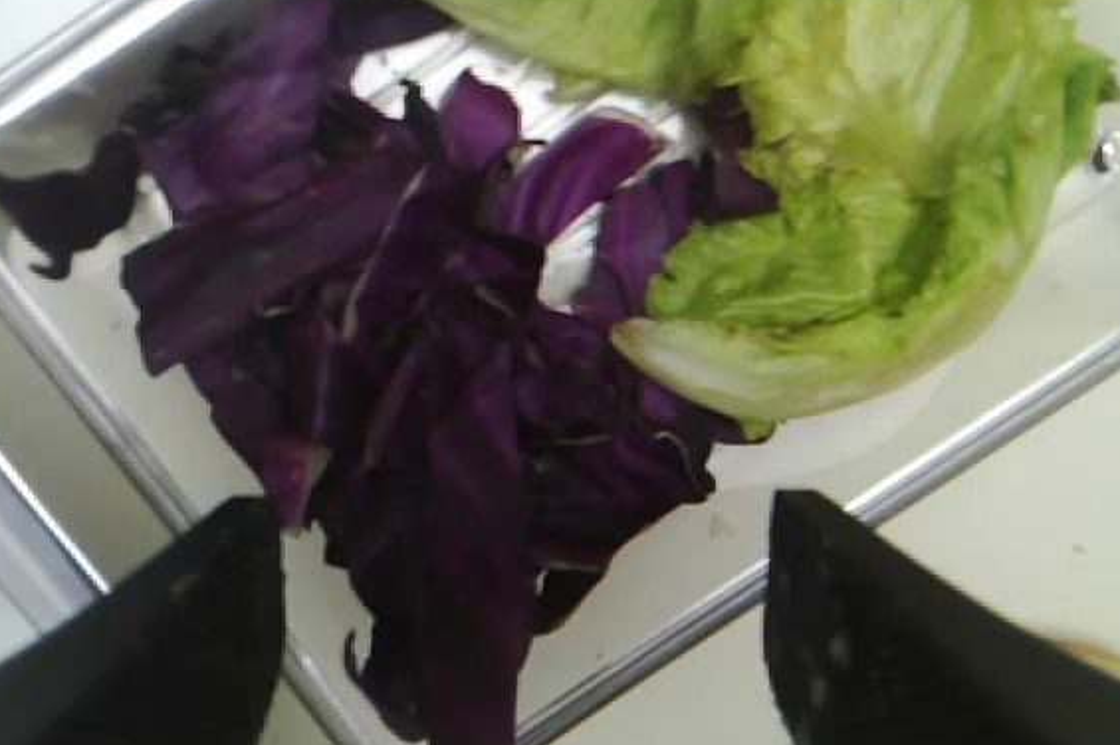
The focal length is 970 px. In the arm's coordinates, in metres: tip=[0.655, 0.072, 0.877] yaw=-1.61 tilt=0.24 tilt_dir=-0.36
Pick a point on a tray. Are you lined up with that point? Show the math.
Tray: at (1079, 319)
Spot straight below the gripper: (496, 443)
Offset right in the picture ≈ 0.127 m
Offset up in the picture ≈ 0.019 m
Picture right, in the arm's axes = (cos(yaw), sin(yaw)) = (cos(-1.61), sin(-1.61)) = (-0.039, -0.999)
Picture up, in the arm's axes = (-sin(yaw), cos(yaw)) = (0.999, -0.039)
Move = offset right * picture right + offset up * picture up = 0.127 * (-0.039, -0.999) + 0.019 * (0.999, -0.039) = (0.014, -0.128) m
Target = tip + move = (0.655, 0.072) + (0.014, -0.128) = (0.669, -0.056) m
Distance to move = sqrt(0.014^2 + (-0.128)^2) = 0.129 m
Lined up (within 0.02 m)? 0.129 >= 0.02, so no
